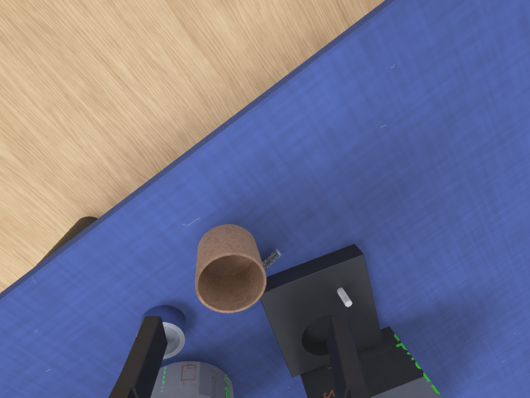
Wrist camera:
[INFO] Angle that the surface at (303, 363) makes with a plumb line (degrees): 90 deg
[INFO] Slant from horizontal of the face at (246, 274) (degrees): 89 deg
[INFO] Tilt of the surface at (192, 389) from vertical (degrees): 0 deg
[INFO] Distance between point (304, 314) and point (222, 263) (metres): 0.070 metres
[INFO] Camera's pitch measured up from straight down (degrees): 23 deg
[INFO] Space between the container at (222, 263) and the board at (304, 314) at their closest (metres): 0.013 metres
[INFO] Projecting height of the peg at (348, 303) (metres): 0.014 metres
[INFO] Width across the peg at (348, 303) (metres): 0.005 metres
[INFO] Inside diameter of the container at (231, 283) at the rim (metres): 0.037 metres
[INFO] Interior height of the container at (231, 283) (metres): 0.035 metres
